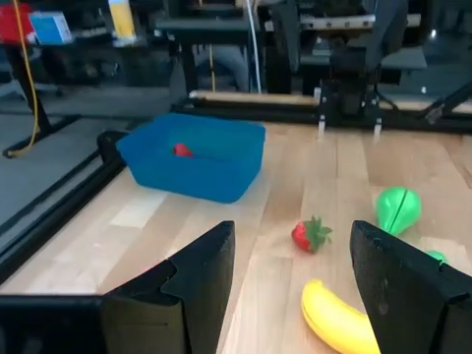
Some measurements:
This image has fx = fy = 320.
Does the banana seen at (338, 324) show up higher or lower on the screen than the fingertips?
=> lower
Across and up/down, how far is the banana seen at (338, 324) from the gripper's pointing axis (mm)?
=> right by 47, then down by 137
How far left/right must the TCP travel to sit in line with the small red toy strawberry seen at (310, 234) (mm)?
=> right by 36
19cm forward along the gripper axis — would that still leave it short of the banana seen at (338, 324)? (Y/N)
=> N
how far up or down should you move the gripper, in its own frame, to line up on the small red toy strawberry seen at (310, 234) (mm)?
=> down by 116
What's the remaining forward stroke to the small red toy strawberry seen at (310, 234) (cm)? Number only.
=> 20.5
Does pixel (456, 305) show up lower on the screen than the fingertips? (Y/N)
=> Y
